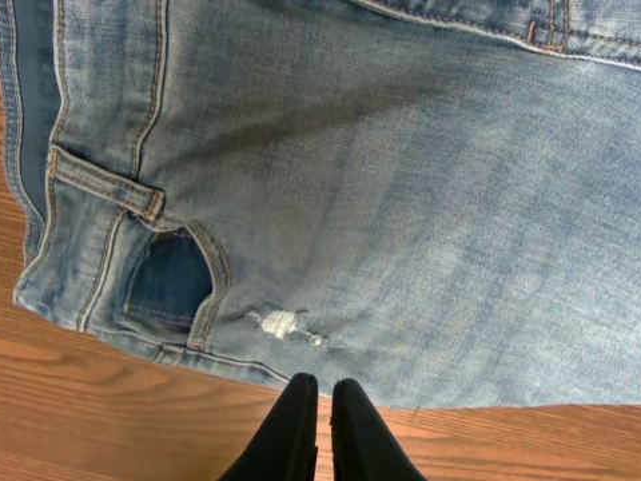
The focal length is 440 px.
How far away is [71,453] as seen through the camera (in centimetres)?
32.2

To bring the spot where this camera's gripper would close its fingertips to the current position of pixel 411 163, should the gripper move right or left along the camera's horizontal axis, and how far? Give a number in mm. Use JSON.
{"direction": "right", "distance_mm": 40}

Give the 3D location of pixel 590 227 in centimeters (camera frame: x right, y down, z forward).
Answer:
(12.8, -0.6, 20.2)

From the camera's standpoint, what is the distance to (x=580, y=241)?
0.675 feet

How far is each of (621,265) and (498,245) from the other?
6.2 centimetres

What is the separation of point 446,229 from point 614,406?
161mm

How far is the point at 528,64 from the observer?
17.3 centimetres

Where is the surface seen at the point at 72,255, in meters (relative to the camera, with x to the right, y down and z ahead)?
(-0.130, 0.008, 0.228)

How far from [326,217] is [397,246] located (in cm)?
3.8

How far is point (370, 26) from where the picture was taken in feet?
0.56

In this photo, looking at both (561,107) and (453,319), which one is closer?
(561,107)

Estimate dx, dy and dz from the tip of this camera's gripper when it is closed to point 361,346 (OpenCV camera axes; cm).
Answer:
(2.2, 2.6, 14.9)

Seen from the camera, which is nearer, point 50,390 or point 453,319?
point 453,319

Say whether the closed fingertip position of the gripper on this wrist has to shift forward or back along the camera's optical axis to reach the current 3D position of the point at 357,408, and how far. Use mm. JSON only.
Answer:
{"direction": "back", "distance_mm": 20}

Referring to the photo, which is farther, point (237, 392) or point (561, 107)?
point (237, 392)

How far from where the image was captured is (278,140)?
0.20m

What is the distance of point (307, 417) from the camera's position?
0.264 feet

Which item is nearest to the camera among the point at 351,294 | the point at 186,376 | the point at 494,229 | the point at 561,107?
the point at 561,107

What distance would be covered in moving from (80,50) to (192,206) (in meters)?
0.08

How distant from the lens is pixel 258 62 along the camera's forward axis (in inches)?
7.10

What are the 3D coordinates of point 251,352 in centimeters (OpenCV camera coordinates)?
(-4.0, 6.5, 25.4)

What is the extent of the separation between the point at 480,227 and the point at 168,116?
0.15m

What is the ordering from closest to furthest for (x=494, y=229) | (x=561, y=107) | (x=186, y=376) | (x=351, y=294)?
1. (x=561, y=107)
2. (x=494, y=229)
3. (x=351, y=294)
4. (x=186, y=376)

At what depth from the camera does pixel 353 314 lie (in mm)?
232

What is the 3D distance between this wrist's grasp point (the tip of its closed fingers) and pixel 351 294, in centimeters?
13.2

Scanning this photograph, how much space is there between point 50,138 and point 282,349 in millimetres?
159

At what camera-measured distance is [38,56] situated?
0.19 meters
